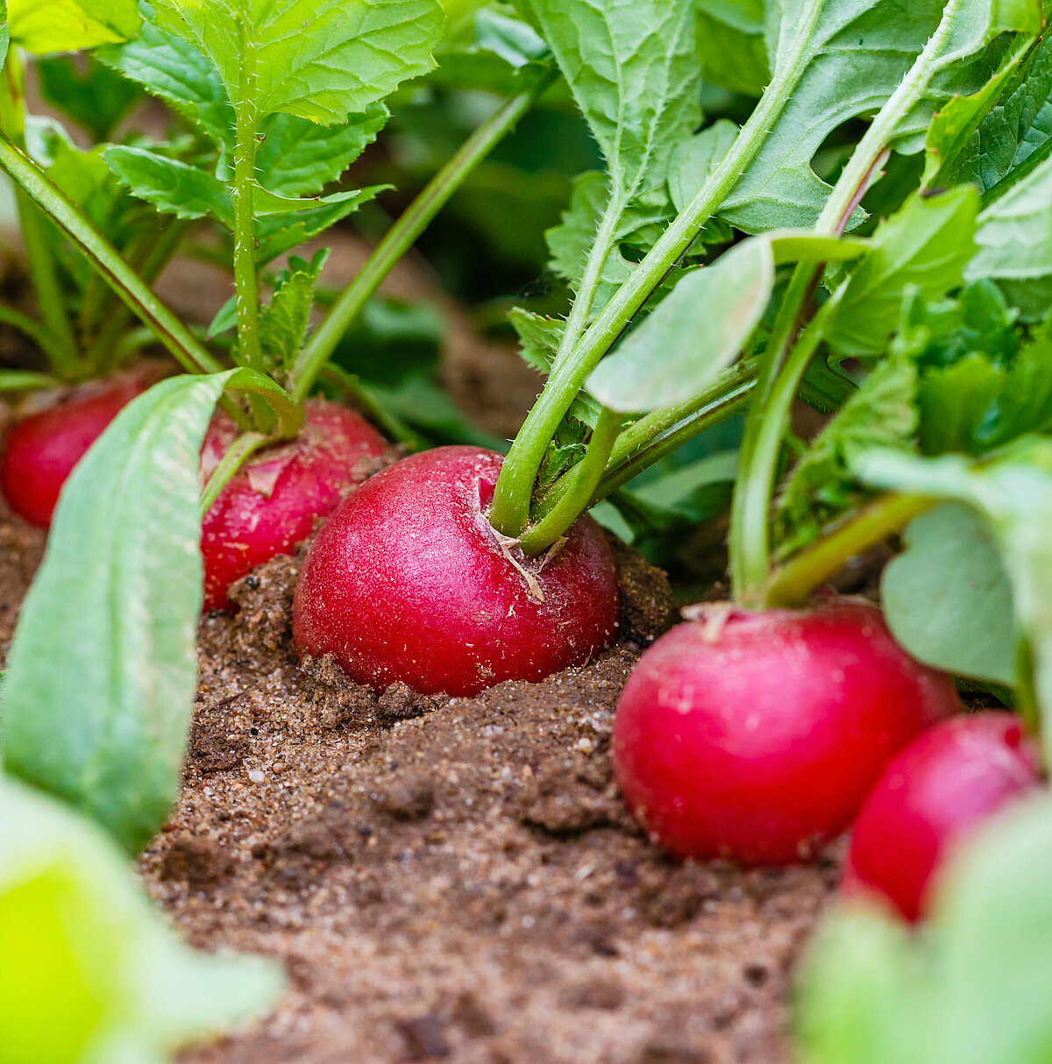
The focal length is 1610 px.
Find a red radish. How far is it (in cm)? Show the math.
Pixel: (765, 727)
Edges: (621, 785), (941, 674)
Apparent span = sqrt((941 - 621)^2 + (785 - 674)^2) = 339 px
Actual span: about 3.1 cm
Depth = focal length * actual span / apparent span = 1610 * 3.1 / 339 = 14.7 cm
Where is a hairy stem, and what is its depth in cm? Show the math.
Pixel: (247, 215)
Edges: (244, 26), (247, 365)
Apparent span = sqrt((247 - 244)^2 + (365 - 26)^2) = 339 px
Actual span: about 4.0 cm
Depth = focal length * actual span / apparent span = 1610 * 4.0 / 339 = 19.0 cm
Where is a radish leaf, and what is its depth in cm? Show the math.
Pixel: (953, 597)
Edges: (923, 514), (981, 677)
Apparent span = sqrt((981 - 923)^2 + (677 - 514)^2) = 173 px
Actual span: about 1.6 cm
Depth = focal length * actual span / apparent span = 1610 * 1.6 / 173 = 14.9 cm
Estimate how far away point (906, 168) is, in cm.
20.3
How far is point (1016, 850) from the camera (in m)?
0.112
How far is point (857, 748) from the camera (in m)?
0.144
